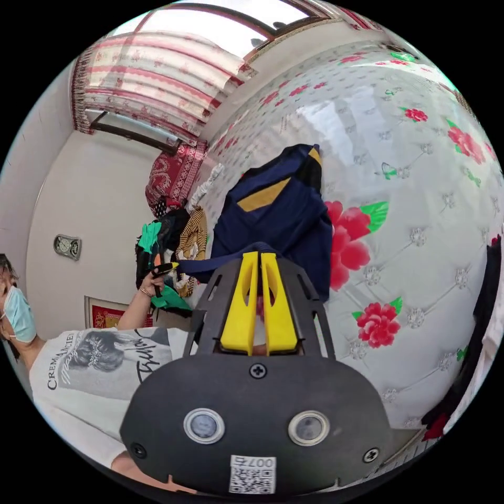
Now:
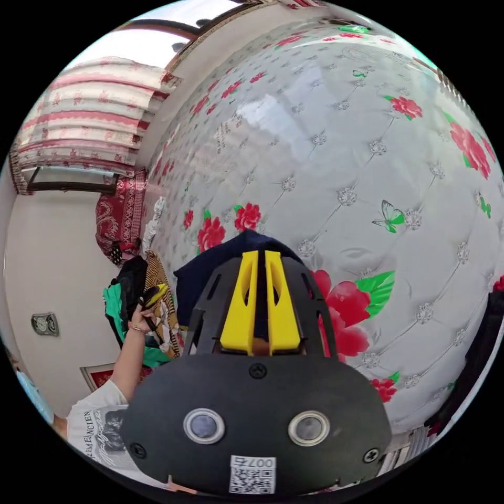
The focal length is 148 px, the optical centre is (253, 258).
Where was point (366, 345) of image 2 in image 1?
[367, 259]
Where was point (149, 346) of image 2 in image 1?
[165, 283]
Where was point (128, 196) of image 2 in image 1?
[186, 161]
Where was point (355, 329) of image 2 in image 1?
[358, 243]
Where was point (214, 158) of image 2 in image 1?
[275, 137]
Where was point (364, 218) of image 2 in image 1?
[369, 172]
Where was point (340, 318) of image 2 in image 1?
[346, 234]
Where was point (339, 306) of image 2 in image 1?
[347, 225]
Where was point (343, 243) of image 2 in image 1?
[353, 185]
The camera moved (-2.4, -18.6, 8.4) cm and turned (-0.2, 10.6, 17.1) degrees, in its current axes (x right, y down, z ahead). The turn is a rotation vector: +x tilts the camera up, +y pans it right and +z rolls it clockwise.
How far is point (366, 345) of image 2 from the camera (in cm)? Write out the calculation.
Same point in image 1: (367, 259)
Lens distortion: too large to triangulate
Estimated depth: about 16.4 cm
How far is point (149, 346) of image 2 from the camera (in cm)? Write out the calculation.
Same point in image 1: (165, 283)
Lens distortion: too large to triangulate
Estimated depth: about 69.1 cm
